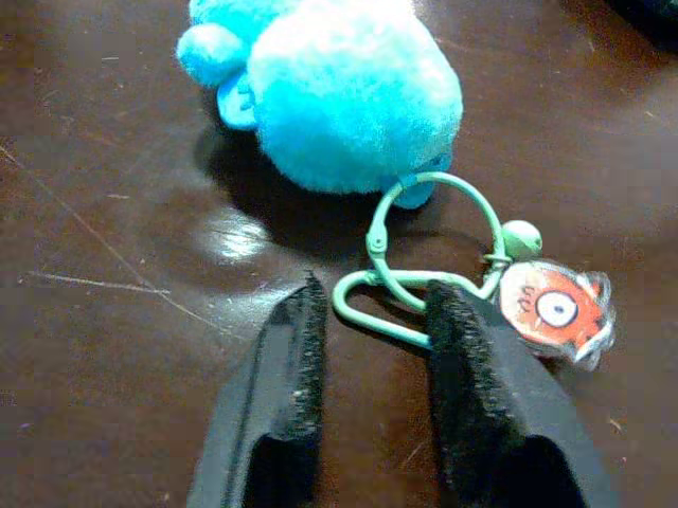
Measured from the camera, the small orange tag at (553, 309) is 11 cm away.
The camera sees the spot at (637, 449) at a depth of 10 cm.
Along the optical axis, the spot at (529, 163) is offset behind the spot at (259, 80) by 4 cm.
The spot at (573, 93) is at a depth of 18 cm.
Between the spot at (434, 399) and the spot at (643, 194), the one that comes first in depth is the spot at (434, 399).
